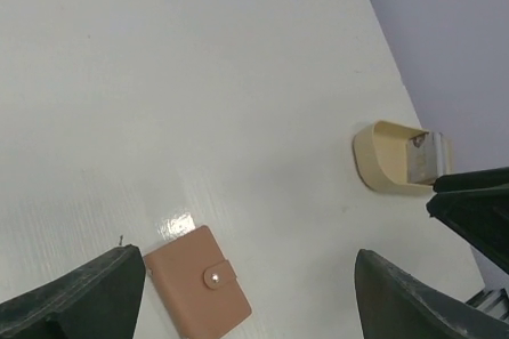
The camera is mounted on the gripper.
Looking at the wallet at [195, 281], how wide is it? Looks like 7.6 centimetres.
